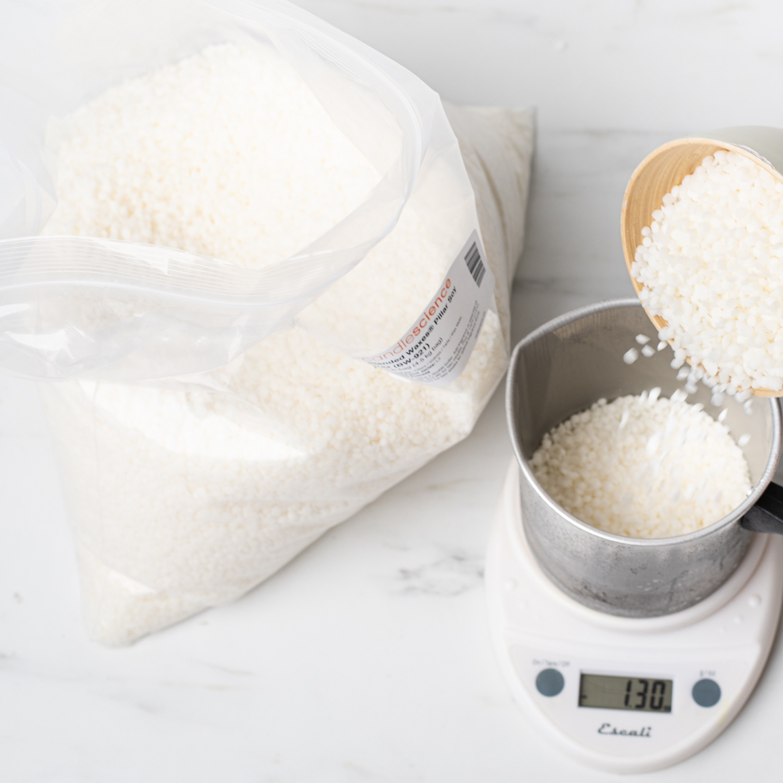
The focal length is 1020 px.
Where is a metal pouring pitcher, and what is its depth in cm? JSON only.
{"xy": [674, 560], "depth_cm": 48.5}
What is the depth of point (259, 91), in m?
0.511
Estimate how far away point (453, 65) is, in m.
0.654
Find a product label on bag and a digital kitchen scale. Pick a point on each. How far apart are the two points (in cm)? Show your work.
Product label on bag: pixel (445, 323), depth ≈ 46.6 cm
Digital kitchen scale: pixel (629, 656), depth ≈ 54.0 cm
Offset in the image plane ≈ 19.9 cm
Depth offset = 54.0 - 46.6 = 7.4 cm
Straight-line distance = √(offset in the image plane² + depth offset²) = √(19.9² + 7.4²) = 21.2 cm
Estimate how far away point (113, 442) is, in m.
0.513
